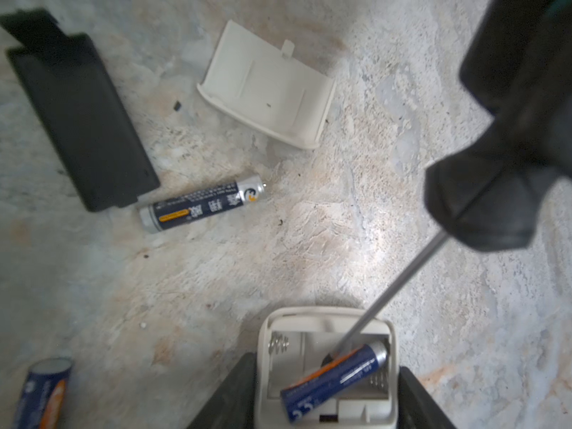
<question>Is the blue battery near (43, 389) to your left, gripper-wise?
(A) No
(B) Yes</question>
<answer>(B) Yes</answer>
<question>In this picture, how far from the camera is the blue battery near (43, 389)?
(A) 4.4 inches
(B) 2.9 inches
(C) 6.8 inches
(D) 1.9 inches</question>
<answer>(B) 2.9 inches</answer>
